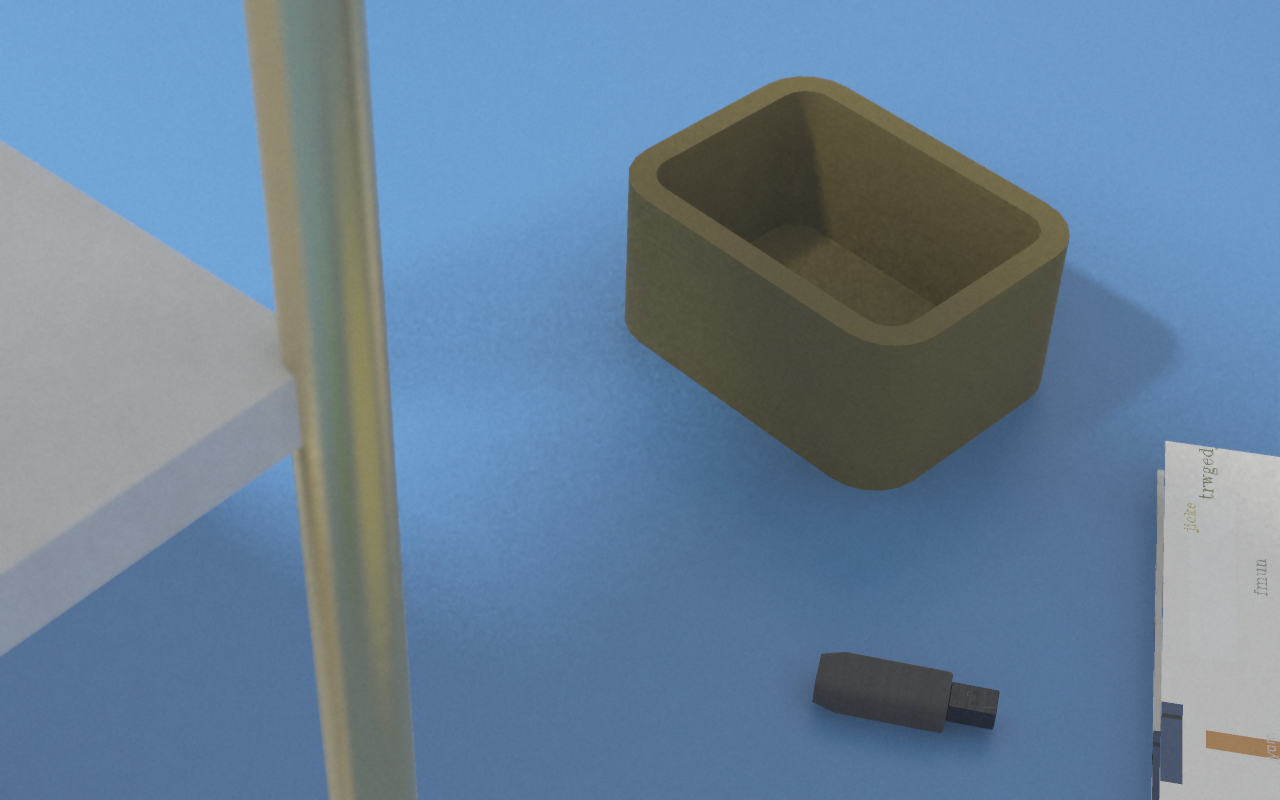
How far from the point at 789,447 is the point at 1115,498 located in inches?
3.61

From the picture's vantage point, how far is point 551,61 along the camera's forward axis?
2.545 ft

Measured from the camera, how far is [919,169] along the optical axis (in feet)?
2.150

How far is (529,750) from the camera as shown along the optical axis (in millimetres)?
551

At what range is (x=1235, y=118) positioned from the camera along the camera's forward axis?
29.96 inches

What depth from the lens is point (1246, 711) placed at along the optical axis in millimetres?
551

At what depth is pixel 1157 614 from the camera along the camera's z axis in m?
0.589

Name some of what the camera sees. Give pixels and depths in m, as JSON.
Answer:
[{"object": "bin", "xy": [863, 248], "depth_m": 0.691}]

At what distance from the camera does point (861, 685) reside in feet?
1.821

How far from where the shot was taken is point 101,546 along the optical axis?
0.926ft

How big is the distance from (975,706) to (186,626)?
0.665 feet

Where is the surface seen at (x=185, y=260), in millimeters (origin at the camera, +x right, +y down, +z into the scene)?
(-64, -20, 315)

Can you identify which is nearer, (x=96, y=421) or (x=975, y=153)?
(x=96, y=421)

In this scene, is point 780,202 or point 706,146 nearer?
point 706,146

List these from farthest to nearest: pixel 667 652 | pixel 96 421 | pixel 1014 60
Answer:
1. pixel 1014 60
2. pixel 667 652
3. pixel 96 421

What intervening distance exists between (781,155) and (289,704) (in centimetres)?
23.6

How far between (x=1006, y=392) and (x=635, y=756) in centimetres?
16.4

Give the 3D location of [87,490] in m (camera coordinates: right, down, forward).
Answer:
(-0.069, 0.011, 0.281)
